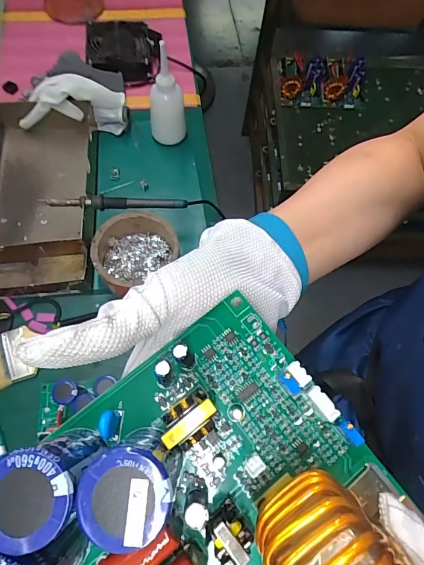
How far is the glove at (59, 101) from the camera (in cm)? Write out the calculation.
Edge pixels: (19, 120), (126, 126)
Physical size ≈ 18.3 cm
Apparent size = √((126 - 19)² + (126 - 120)²) = 107 px
Focal length ≈ 370 px
Distance from the camera = focal length × physical size / apparent size = 370 × 18.3 / 107 = 63.3 cm
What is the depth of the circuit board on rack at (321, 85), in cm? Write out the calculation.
Edge pixels: (278, 72), (365, 79)
Physical size ≈ 27.5 cm
Apparent size = √((365 - 278)² + (79 - 72)²) = 87 px
Distance from the camera = focal length × physical size / apparent size = 370 × 27.5 / 87 = 117.0 cm
